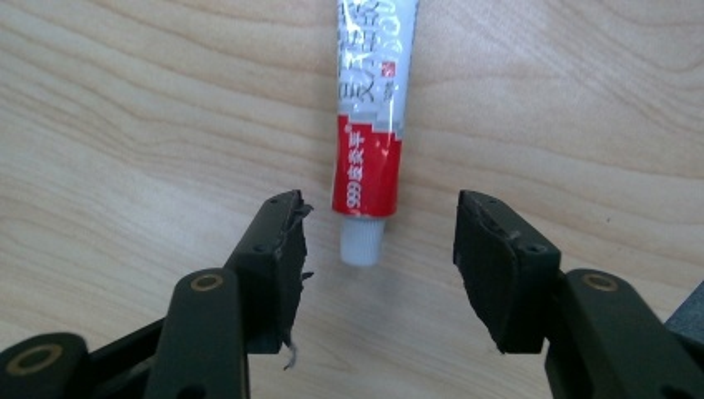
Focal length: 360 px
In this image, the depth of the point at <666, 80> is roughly 0.11 meters.
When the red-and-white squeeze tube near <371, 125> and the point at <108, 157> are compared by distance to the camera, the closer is the red-and-white squeeze tube near <371, 125>.
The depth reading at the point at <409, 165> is 0.12 meters.
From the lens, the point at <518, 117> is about 0.12 meters away.
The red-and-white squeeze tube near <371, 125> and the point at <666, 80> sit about 0.10 meters from each other.
